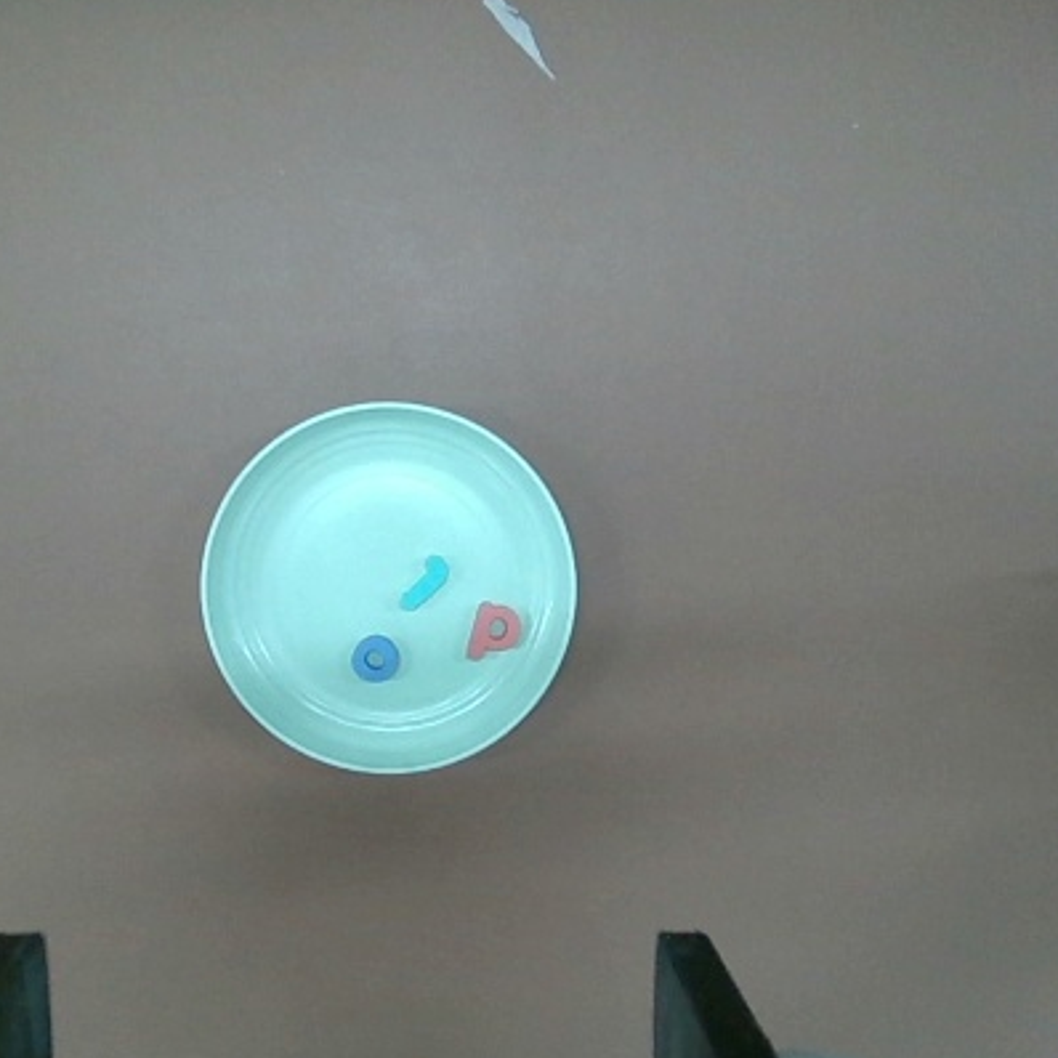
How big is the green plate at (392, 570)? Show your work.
True span ≈ 19.6 cm
Opposite edges: (203, 588), (575, 588)
Apparent span = 575 - 203 = 372 px
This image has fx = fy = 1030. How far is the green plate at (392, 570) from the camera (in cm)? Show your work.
Distance = focal length × true span / apparent span = 1030 × 19.6 / 372 = 54.3 cm
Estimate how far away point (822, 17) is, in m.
0.534
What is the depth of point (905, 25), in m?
0.535
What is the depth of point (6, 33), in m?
0.533
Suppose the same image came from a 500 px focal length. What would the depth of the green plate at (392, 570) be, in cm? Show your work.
Distance = focal length × true span / apparent span = 500 × 19.6 / 372 = 26.3 cm
